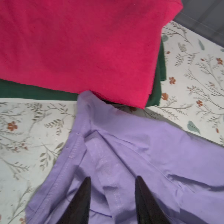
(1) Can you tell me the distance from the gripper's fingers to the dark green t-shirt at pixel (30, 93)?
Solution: 0.158 metres.
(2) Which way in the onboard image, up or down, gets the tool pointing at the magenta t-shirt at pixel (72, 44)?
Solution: Up.
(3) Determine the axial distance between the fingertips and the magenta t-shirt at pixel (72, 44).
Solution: 0.125 metres.
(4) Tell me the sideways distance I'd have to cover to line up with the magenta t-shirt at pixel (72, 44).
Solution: Left by 0.050 metres.
